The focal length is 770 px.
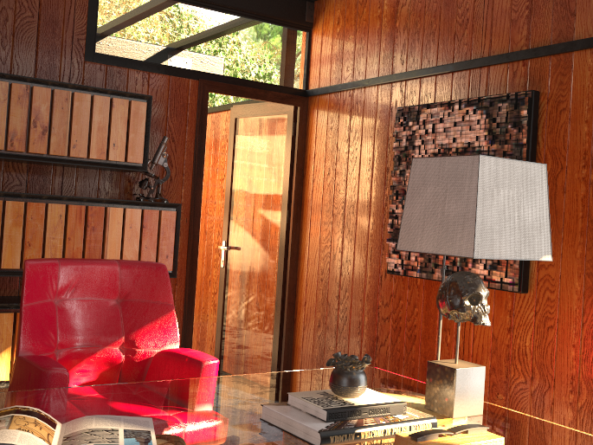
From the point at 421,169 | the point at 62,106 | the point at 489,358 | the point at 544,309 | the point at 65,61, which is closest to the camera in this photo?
the point at 421,169

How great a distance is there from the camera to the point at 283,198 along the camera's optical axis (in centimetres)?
487

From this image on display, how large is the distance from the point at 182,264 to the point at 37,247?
93 centimetres

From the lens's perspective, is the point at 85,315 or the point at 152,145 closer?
the point at 85,315

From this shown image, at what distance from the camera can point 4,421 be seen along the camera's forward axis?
1739 mm

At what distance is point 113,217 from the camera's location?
386cm

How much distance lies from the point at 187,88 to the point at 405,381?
7.89ft

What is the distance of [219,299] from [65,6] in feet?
7.22

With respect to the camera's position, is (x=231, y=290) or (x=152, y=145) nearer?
(x=152, y=145)

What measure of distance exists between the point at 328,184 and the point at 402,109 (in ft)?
2.69

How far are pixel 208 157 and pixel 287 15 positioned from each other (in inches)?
63.5

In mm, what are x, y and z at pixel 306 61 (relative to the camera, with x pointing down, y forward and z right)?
(-1017, 4815, 66)

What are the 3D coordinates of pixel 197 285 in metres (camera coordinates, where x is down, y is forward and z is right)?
(0.48, 6.01, -0.76)

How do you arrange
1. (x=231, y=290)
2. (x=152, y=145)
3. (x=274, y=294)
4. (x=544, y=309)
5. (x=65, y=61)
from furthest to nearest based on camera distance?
(x=231, y=290), (x=274, y=294), (x=152, y=145), (x=65, y=61), (x=544, y=309)

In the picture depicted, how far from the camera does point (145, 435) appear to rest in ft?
5.86

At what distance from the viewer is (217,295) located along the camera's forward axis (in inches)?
225

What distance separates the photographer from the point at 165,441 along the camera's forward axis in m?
1.80

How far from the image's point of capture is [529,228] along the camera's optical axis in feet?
6.89

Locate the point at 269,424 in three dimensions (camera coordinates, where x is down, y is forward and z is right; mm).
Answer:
(518, 1990, -68)

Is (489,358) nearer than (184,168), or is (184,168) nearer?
(489,358)

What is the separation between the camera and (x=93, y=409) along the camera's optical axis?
205 centimetres

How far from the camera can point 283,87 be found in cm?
473

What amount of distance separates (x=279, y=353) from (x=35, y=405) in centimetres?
287
